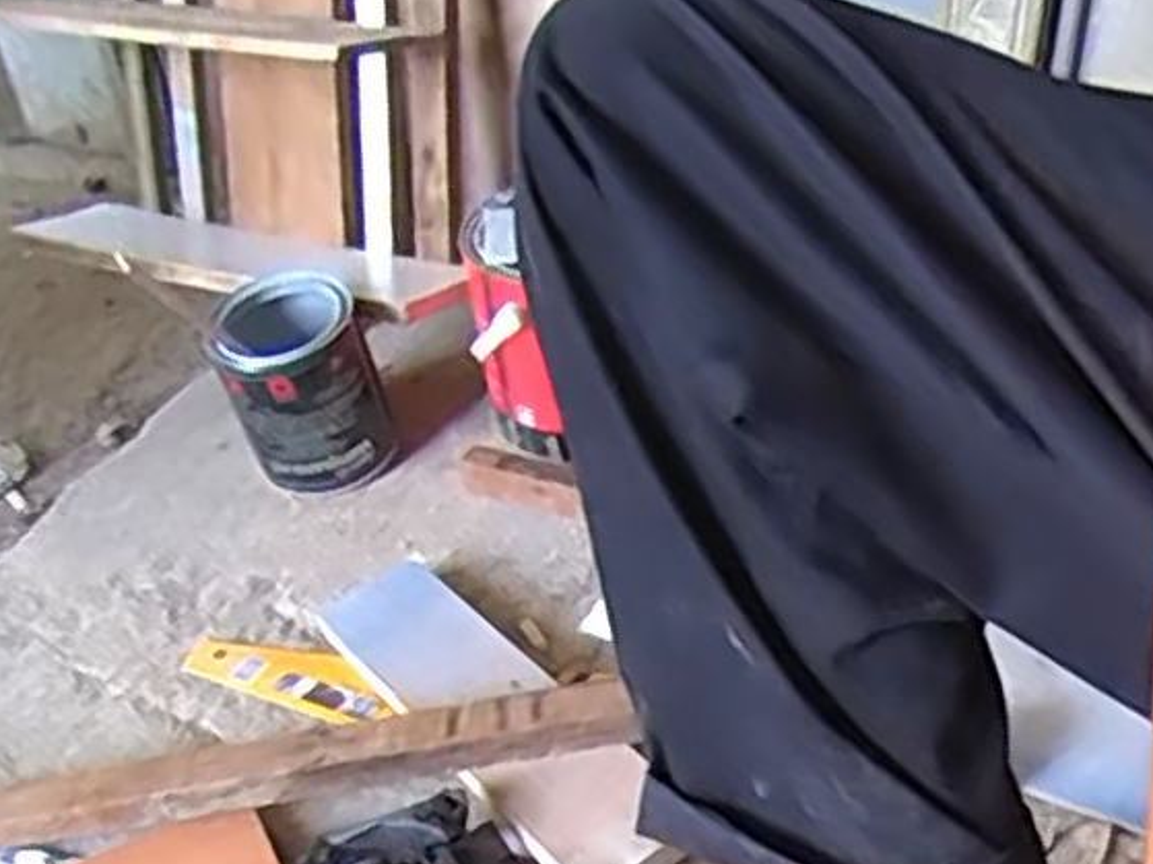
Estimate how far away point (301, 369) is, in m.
0.933
